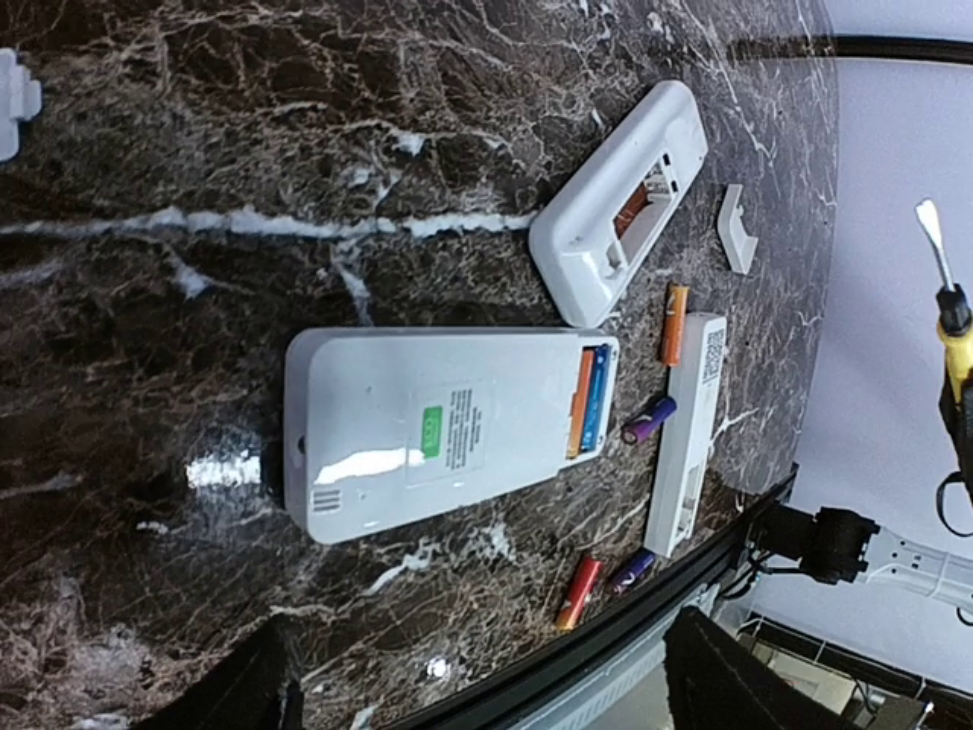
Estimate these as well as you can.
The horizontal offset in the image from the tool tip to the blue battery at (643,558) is 10.3 cm to the right.
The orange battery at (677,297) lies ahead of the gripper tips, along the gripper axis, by 18.2 cm.
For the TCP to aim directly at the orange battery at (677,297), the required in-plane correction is 10.1 cm to the right and 1.7 cm up.
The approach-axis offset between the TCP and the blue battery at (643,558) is 16.3 cm.
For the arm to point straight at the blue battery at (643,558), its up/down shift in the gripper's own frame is 14.3 cm down.
